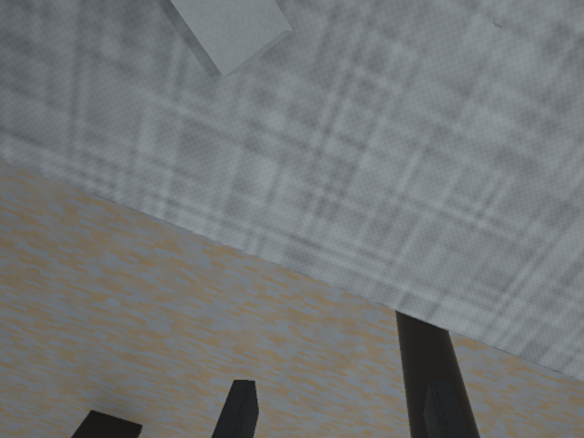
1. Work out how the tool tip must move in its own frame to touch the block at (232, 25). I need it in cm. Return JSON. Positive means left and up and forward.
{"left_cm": 3.0, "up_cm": 11.5, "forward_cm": 2.8}
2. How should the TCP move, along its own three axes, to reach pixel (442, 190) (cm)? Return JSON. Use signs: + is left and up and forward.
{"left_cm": -3.7, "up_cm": 6.3, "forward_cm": 4.0}
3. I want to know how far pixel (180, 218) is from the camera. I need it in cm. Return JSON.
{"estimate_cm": 16.0}
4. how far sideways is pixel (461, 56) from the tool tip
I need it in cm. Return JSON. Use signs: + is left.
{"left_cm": -3.8}
